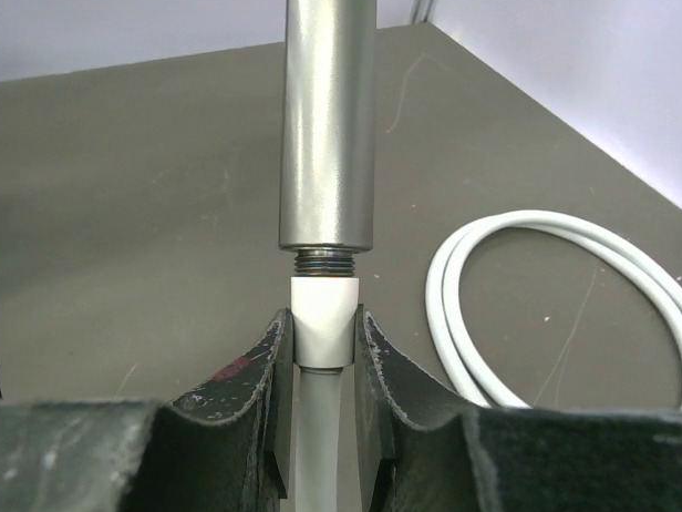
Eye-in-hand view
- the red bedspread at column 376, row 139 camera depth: no red bedspread visible
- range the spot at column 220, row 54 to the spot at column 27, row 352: 44.4 centimetres
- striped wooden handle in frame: no
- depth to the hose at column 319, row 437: 14.2 centimetres
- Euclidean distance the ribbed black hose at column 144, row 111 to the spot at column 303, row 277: not in frame
